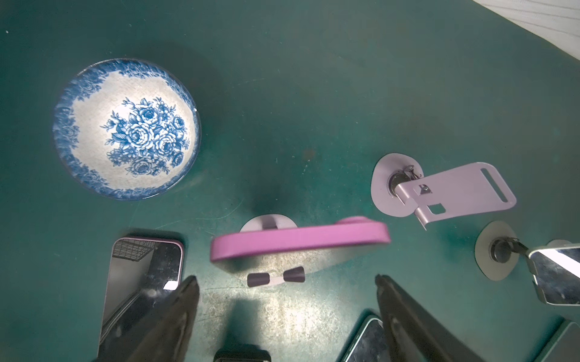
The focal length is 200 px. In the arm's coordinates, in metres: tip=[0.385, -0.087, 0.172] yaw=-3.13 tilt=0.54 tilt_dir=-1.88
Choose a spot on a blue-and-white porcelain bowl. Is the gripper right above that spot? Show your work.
Blue-and-white porcelain bowl: at (127, 131)
Where the gripper would land: (263, 223)
Offset right in the image ≈ -0.146 m
Offset up in the image ≈ 0.100 m
Image right, in the arm's axes = (cos(yaw), sin(yaw)) = (cos(-3.13), sin(-3.13)) = (-1.000, -0.012)
Image up, in the arm's axes = (-sin(yaw), cos(yaw)) = (0.012, -1.000)
Move = offset right × image right + offset up × image up = -0.146 × (-1.000, -0.012) + 0.100 × (0.012, -1.000) = (0.147, -0.098) m
Goal = tip + move = (0.385, -0.087) + (0.147, -0.098) = (0.532, -0.185) m
Length of the move = √(0.147² + (-0.098)²) = 0.177 m
Lined up (within 0.02 m)? 0.177 ≥ 0.02, so no
